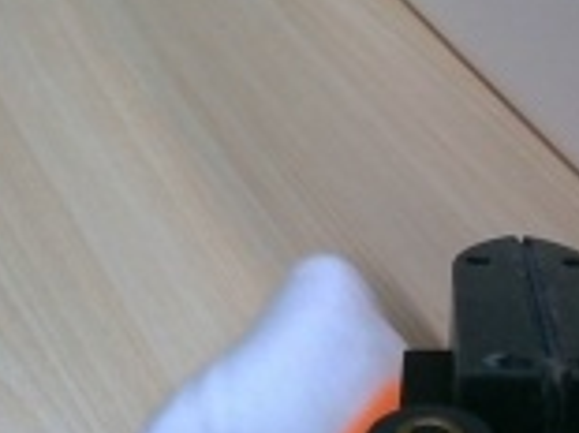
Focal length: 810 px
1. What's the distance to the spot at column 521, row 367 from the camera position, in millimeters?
Somewhere near 76 millimeters.
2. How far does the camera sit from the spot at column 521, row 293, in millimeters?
The spot at column 521, row 293 sits about 91 millimeters away.
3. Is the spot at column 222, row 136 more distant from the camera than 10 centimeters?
Yes.
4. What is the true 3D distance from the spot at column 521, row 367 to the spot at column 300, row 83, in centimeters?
Close to 16.7 centimeters.
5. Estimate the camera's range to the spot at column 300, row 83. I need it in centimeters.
Around 23.4 centimeters.
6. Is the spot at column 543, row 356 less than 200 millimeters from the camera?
Yes.
